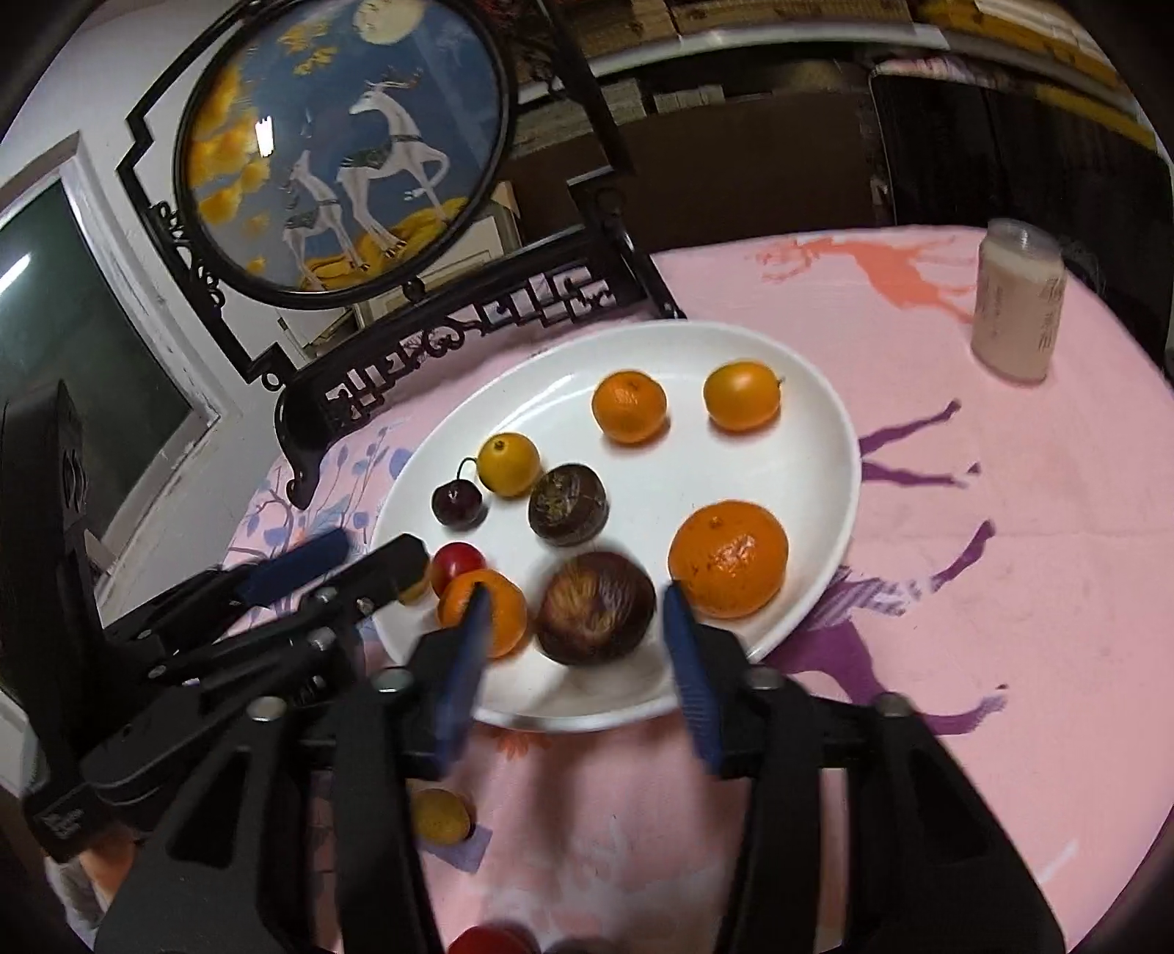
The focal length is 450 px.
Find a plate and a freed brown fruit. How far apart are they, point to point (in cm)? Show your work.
Plate: at (829, 439), depth ≈ 18.0 cm
Freed brown fruit: at (595, 617), depth ≈ 13.4 cm
Difference across the image ≈ 12.3 cm
Depth difference = 18.0 - 13.4 = 4.6 cm
Total distance = √(difference across the image² + depth difference²) = √(12.3² + 4.6²) = 13.1 cm
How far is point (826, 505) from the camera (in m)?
0.16
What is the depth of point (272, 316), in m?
1.05
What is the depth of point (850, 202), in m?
0.70
